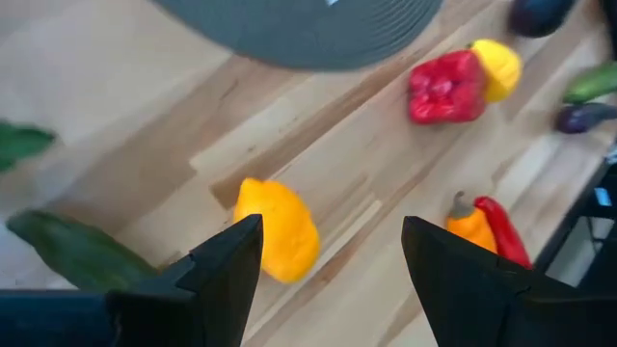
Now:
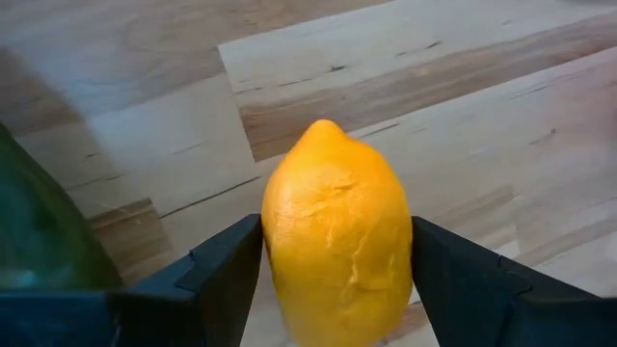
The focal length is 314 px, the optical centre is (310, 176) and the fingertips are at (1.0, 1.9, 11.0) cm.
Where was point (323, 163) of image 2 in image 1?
[255, 201]
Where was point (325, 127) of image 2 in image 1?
[249, 182]
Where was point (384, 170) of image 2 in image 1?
[287, 194]
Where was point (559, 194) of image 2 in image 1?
[390, 167]
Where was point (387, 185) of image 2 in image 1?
[291, 202]
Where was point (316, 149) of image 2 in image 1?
[249, 195]
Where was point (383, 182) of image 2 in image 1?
[289, 201]
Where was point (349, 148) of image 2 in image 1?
[266, 188]
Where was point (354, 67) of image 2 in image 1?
[260, 145]
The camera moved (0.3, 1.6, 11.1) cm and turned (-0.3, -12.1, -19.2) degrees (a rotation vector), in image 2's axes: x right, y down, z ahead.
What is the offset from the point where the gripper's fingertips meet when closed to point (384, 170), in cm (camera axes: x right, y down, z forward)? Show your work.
In image 1: (287, 194)
Lens distortion: small
With the camera's turn undone = (287, 194) rotated by (0.3, 12.1, 19.2) degrees = (348, 195)
Disparity in x = 348 - 384 = -36 px
Pixels from centre = 348 - 310 = 38 px
Depth = (focal length * move right - pixels from centre * move ahead) / disparity = (314 * 0.3 - 38 * 11.1) / (-36) = (94.2 - 421.8) / (-36) = -327.6 / (-36) = 9.1 cm
Right of the camera = (x - centre x) * depth / focal length = (384 - 310) * 9.1 / 314 = 2.1 cm
Down from the camera = (y - centre y) * depth / focal length = (170 - 176) * 9.1 / 314 = -0.2 cm
From the fingertips = (right, down, depth) - fingertips = (2.1, -0.2, 9.1) - (1.0, 1.9, 11.0) = (1.1, -2.1, -1.9) cm
Would closing now pinch that exact spot? no
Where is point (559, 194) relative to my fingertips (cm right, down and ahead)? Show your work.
In image 1: (390, 167)
Lens distortion: small
With the camera's turn undone = (390, 167) rotated by (0.3, 12.1, 19.2) degrees = (463, 205)
Disparity in x = 463 - 559 = -96 px
Pixels from centre = 463 - 310 = 153 px
Depth = (focal length * move right - pixels from centre * move ahead) / disparity = (314 * 0.3 - 153 * 11.1) / (-96) = (94.2 - 1698.3) / (-96) = -1604.1 / (-96) = 16.7 cm
Right of the camera ~ 13.4 cm
Down from the camera ~ 1.0 cm
From the fingertips = (right, down, depth) - fingertips = (13.4, 1.0, 16.7) - (1.0, 1.9, 11.0) = (12.4, -0.9, 5.7) cm
Would closing now pinch that exact spot? no
